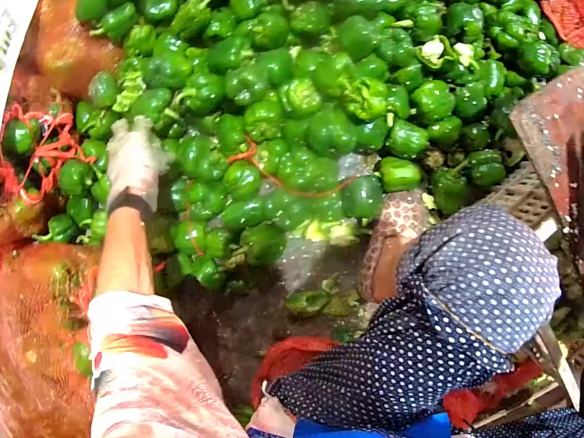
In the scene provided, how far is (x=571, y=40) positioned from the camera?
1.625ft

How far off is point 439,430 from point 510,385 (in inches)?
19.73

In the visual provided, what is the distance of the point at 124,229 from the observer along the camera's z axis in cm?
37.6

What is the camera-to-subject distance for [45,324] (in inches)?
18.27

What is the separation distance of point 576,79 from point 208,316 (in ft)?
2.447

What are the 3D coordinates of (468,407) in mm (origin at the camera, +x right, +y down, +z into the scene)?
(345, 382, 564)

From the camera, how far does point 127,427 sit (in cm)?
18.7

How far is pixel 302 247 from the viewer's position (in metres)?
0.649

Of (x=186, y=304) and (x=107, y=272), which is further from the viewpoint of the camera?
(x=186, y=304)

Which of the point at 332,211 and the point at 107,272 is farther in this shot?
the point at 332,211

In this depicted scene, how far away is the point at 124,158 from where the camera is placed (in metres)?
0.448

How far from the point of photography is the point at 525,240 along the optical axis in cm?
21.3

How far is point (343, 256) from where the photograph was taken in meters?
0.643

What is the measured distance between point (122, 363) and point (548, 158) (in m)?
0.460

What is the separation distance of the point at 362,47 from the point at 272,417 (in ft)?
1.784

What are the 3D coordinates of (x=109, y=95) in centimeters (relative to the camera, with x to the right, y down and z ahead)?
(-34.0, -22.4, 54.9)

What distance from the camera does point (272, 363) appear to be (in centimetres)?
66.6

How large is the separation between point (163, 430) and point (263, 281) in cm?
48.3

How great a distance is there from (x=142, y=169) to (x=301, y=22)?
35.7 cm

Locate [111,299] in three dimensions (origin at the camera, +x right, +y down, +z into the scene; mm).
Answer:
(-179, 76, 304)
